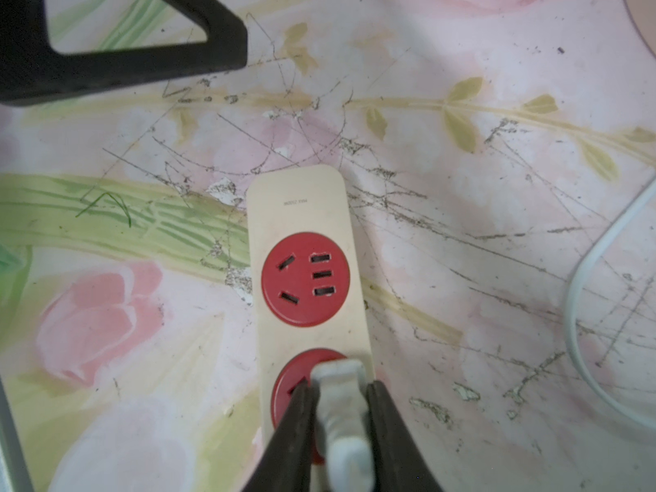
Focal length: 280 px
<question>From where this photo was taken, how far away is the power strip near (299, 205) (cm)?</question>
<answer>Somewhere near 12.3 centimeters.</answer>
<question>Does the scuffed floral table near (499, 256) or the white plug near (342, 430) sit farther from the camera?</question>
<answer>Probably the scuffed floral table.</answer>
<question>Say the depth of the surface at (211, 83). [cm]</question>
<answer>I'd say 17.5 centimeters.</answer>
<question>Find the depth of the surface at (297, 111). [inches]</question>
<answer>Looks like 6.6 inches.</answer>
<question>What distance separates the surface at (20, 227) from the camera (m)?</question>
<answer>Around 0.160 meters.</answer>
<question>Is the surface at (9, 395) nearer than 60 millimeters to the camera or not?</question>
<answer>Nope.</answer>
